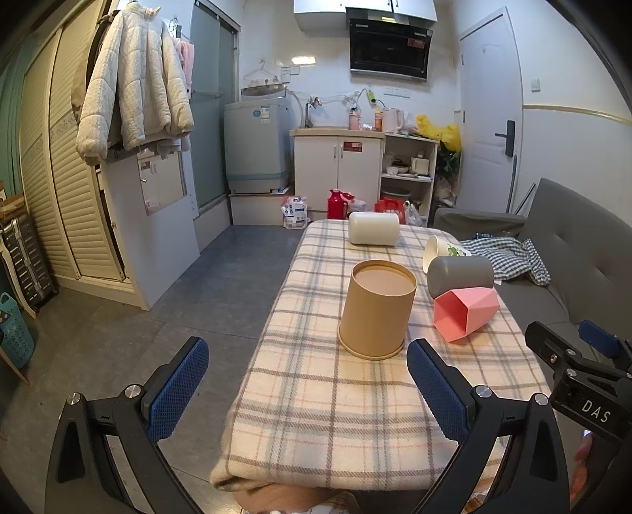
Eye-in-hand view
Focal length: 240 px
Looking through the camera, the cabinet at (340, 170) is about 180.9 cm away.
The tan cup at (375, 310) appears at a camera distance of 23.0 cm.
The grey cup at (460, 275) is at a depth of 30.7 cm.
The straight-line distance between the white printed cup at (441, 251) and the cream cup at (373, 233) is 15.1 cm.
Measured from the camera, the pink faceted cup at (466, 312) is 25.9 cm away.
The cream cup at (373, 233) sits 47.9 cm from the camera.
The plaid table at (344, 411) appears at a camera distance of 20.3 cm.
